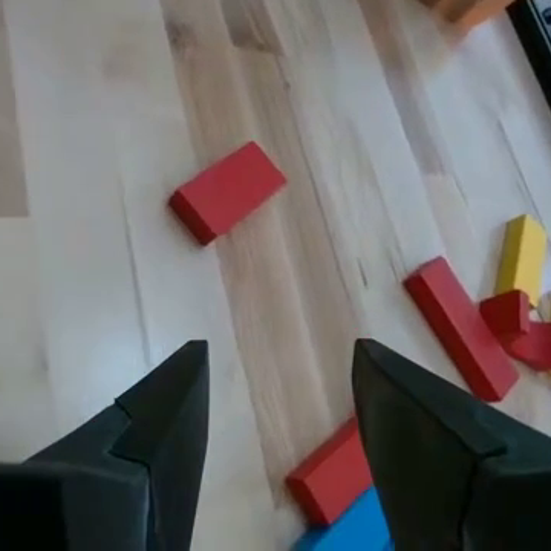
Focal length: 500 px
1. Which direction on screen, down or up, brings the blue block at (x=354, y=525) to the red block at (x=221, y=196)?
up
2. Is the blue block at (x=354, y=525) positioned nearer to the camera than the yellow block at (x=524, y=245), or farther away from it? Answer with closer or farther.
closer
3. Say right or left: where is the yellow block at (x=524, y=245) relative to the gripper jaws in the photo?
right
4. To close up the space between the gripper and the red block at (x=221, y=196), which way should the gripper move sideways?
left
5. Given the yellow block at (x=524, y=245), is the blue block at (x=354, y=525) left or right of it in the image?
left
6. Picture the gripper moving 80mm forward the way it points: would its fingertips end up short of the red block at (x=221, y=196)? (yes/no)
yes
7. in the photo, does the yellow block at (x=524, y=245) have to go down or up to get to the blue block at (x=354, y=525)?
down
